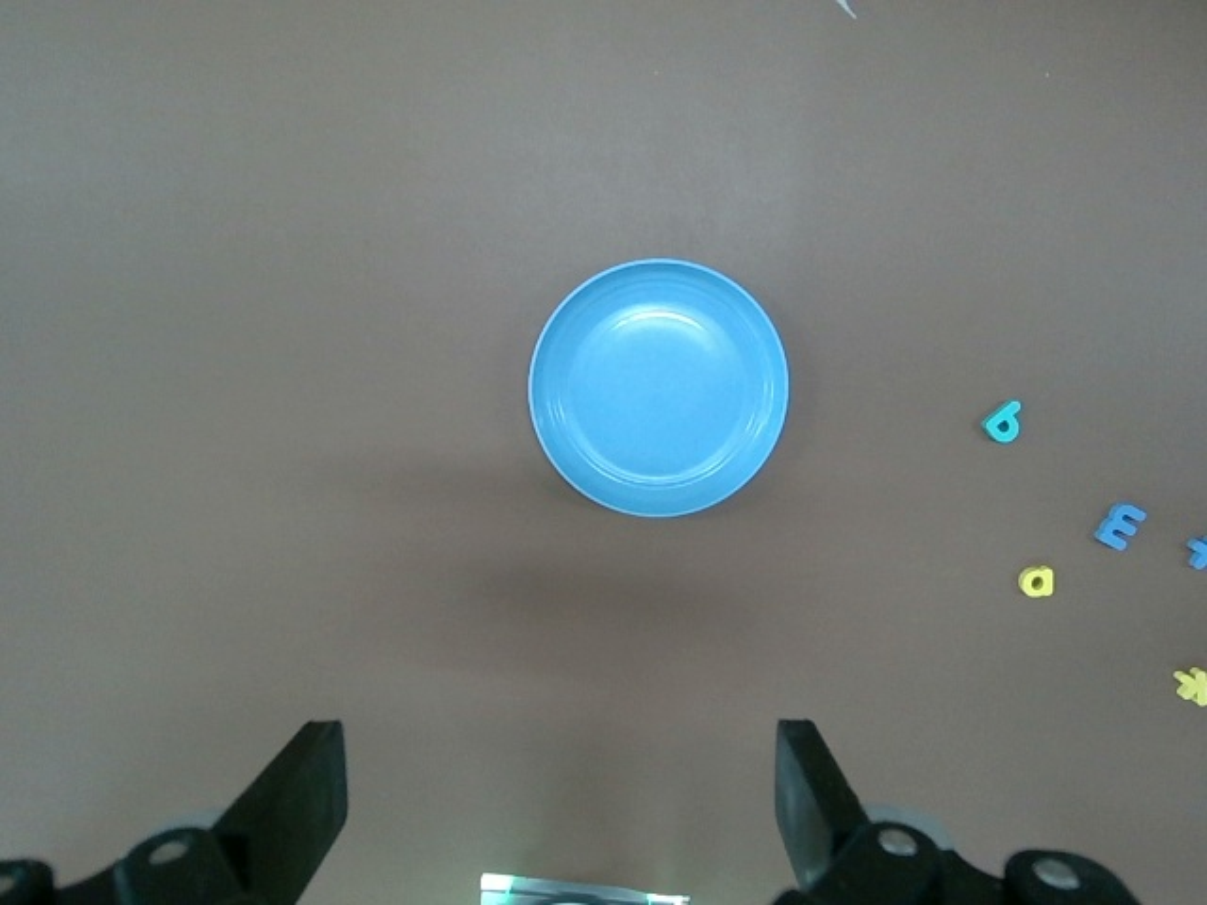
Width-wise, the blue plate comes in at 19.6 centimetres.
